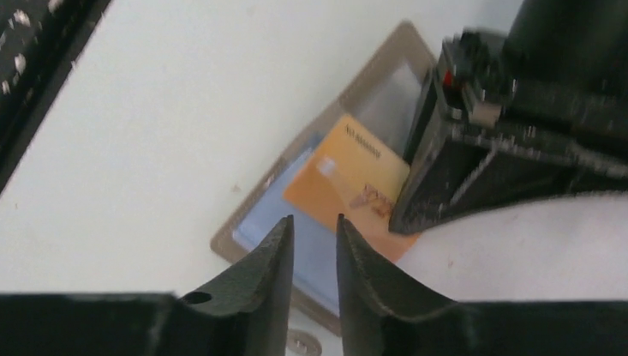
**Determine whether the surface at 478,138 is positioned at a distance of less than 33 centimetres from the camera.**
yes

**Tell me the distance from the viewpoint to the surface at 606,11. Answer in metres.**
roughly 0.120 metres

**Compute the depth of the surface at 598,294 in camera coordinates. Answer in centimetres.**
roughly 33.2 centimetres

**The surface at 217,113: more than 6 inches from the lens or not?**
yes

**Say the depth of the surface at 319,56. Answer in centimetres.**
roughly 19.2 centimetres

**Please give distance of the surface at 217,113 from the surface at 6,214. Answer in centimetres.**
roughly 10.1 centimetres

